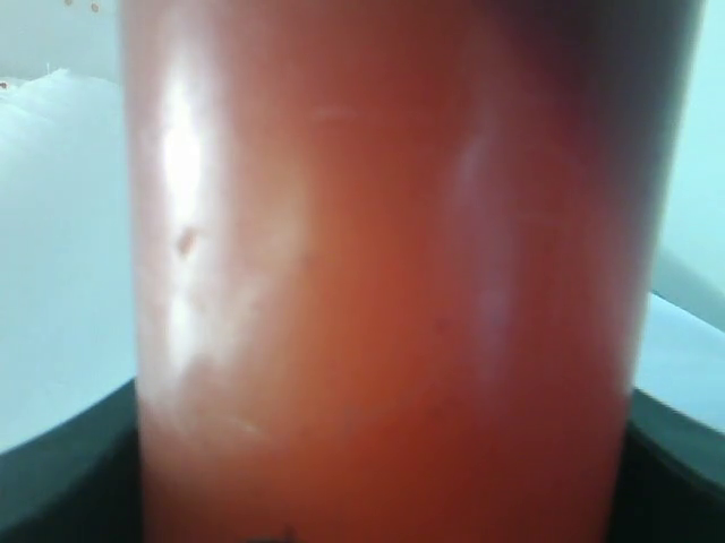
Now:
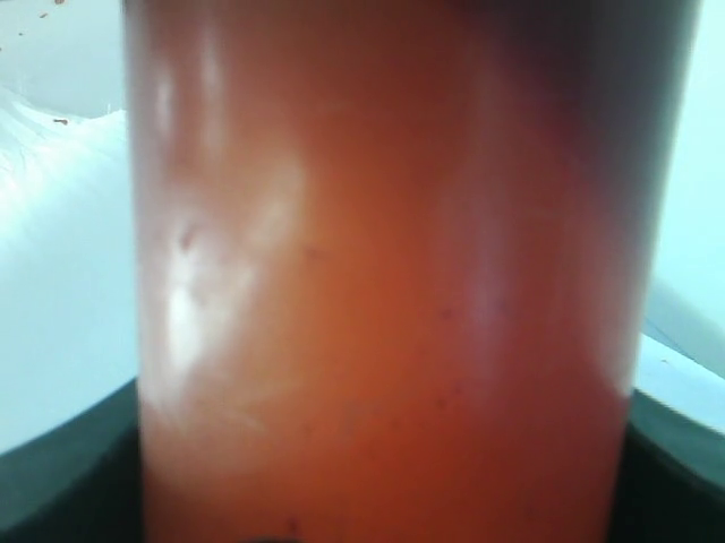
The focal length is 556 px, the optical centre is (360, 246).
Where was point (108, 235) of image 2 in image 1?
[59, 203]
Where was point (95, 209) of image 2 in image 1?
[44, 176]
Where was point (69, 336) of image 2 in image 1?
[29, 308]
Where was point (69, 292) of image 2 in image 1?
[25, 263]
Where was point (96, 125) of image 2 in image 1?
[37, 86]
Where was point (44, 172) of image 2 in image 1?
out of view
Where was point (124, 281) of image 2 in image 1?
[80, 249]
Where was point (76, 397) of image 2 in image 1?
[42, 369]
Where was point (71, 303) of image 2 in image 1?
[28, 275]
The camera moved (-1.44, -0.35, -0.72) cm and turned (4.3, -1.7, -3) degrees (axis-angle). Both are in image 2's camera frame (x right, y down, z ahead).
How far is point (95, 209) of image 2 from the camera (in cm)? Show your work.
Same point in image 1: (44, 176)
Lens distortion: small
Without the rotation = (44, 176) rotated by (-4.3, 1.7, 3) degrees = (71, 203)
Parallax in x = 71 − 95 = -24 px
Pixels from centre = 71 − 360 = -289 px
Depth = (focal length × move right − pixels from centre × move ahead) / parallax = (556 × (-1.44) − (-289) × (-0.72)) / (-24) = (-800.64 − 208.08) / (-24) = -1008.72 / (-24) = 42.0 cm
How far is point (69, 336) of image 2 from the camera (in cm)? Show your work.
Same point in image 1: (29, 308)
Lens distortion: small
Without the rotation = (29, 308) rotated by (-4.3, 1.7, 3) degrees = (44, 332)
Parallax in x = 44 − 69 = -25 px
Pixels from centre = 44 − 360 = -316 px
Depth = (focal length × move right − pixels from centre × move ahead) / parallax = (556 × (-1.44) − (-316) × (-0.72)) / (-25) = (-800.64 − 227.52) / (-25) = -1028.16 / (-25) = 41.1 cm
